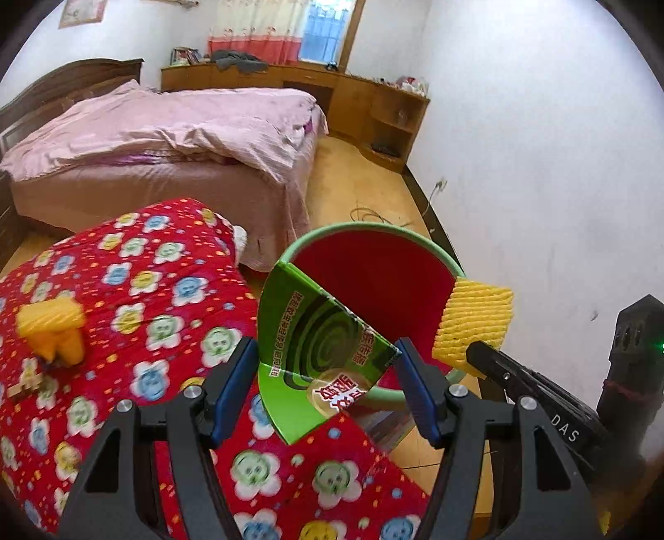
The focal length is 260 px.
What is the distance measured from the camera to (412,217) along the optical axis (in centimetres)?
169.1

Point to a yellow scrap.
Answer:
[54,328]

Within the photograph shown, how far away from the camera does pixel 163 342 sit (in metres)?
0.189

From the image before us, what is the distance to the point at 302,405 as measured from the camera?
99 mm

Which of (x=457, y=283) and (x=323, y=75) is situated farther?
(x=323, y=75)

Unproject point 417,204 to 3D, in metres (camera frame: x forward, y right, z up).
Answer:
(1.829, 0.678, 0.539)

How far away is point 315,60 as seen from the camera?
2.412m

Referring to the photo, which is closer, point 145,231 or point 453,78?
point 145,231

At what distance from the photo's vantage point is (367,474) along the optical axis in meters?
0.149

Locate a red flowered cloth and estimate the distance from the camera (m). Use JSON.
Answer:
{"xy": [166, 291], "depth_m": 0.226}

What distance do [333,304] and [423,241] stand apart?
0.915 ft

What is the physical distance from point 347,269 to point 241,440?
28.0 centimetres

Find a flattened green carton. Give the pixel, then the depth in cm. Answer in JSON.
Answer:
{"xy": [316, 353], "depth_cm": 10.9}

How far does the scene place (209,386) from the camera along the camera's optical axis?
75 millimetres

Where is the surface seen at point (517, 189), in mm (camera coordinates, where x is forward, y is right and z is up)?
(831, 804, 365)

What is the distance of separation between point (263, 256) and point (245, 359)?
755mm

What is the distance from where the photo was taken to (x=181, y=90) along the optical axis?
215.9 cm

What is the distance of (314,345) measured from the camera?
0.108 m

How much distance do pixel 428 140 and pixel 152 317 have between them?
2142 mm

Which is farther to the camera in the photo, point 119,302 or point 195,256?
point 195,256
